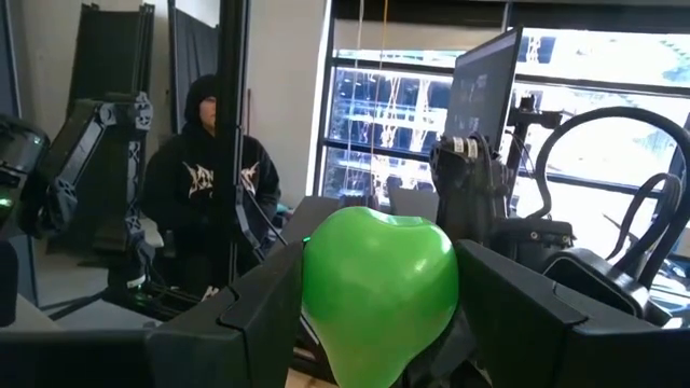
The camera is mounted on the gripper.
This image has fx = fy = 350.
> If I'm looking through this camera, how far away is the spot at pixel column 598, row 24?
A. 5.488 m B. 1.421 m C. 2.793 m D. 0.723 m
C
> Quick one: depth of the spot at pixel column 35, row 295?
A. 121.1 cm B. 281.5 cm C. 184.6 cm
C
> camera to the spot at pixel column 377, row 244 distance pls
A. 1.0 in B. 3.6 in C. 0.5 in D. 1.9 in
B
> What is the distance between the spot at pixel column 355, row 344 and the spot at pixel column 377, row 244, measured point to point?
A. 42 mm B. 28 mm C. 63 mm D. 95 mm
B
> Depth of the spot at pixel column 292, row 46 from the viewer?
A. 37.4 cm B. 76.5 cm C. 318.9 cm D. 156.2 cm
C
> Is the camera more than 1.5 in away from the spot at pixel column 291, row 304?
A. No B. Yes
B
